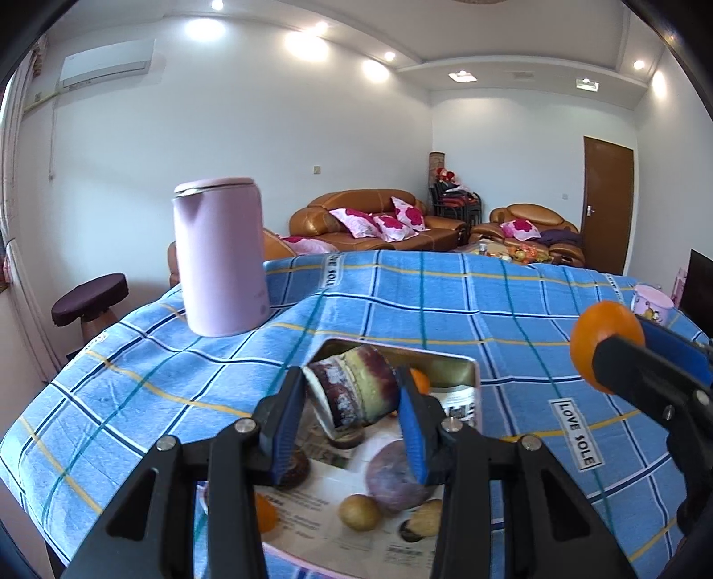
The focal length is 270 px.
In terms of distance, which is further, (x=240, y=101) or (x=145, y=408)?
(x=240, y=101)

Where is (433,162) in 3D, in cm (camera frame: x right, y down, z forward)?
(144.2, -240.8, 399.7)

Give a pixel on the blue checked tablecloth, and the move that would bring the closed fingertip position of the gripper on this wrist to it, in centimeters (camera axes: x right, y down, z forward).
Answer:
[445, 303], offset (15.5, -3.7, 28.4)

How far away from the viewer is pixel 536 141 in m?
2.801

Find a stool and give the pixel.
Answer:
(89,298)

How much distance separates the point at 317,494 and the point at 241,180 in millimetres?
357

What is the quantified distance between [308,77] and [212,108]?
1137 millimetres

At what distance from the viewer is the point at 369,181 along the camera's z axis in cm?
315.7

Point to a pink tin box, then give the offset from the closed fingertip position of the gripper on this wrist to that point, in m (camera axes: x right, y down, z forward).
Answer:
(474, 369), offset (0.112, 0.023, 0.088)

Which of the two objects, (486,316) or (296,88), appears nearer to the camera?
(486,316)

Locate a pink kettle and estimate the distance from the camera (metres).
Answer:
(219, 258), 0.323 metres

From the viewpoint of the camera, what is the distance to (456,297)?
419 mm

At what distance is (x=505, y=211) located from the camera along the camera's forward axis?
3.241m

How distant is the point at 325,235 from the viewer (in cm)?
230.5

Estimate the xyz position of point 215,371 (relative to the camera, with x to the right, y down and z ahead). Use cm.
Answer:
(-15.6, 7.8, 28.7)

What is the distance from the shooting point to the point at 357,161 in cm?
293.3

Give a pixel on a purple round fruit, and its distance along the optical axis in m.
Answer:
(392, 477), 0.137 m

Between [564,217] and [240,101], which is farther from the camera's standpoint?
[564,217]

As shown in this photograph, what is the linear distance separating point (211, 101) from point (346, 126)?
62.53 inches

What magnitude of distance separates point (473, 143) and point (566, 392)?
15.027ft

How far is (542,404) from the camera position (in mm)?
216

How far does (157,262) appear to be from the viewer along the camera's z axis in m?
1.725
